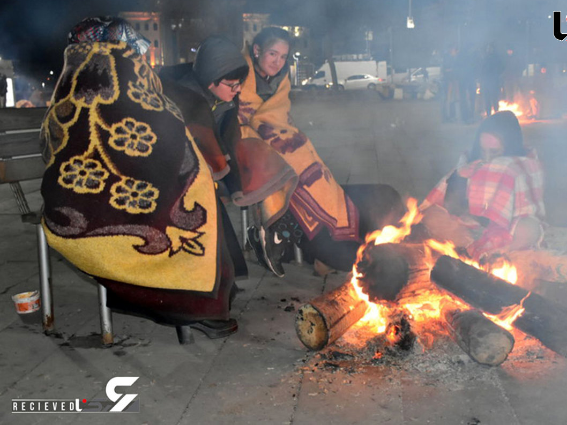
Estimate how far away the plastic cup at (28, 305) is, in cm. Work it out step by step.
Edge pixels: (27, 291), (27, 324)
Real size ≈ 16.6 cm
Size in the image = 324 − 291 = 33 px
Focal length ≈ 620 px
Depth = focal length × real size / size in the image = 620 × 16.6 / 33 = 311.9 cm
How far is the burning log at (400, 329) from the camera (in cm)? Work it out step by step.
Edge pixels: (402, 311), (402, 350)
Real size ≈ 17.3 cm
Size in the image = 350 − 311 = 39 px
Depth = focal length × real size / size in the image = 620 × 17.3 / 39 = 275.0 cm
